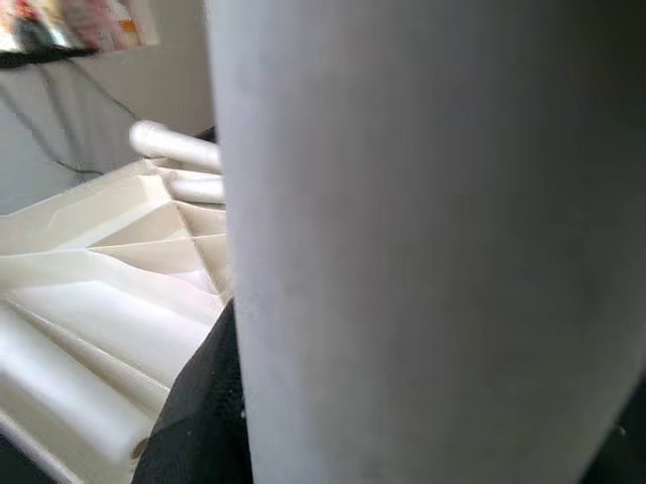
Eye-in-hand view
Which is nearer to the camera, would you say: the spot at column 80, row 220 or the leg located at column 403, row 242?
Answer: the leg located at column 403, row 242
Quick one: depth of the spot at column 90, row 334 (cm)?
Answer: roughly 25.3 cm
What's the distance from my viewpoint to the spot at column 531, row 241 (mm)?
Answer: roughly 46 mm
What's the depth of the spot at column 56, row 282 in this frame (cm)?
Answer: roughly 30.5 cm
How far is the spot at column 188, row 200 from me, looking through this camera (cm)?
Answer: roughly 39.8 cm
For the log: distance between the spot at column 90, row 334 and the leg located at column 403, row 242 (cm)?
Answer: roughly 26.3 cm
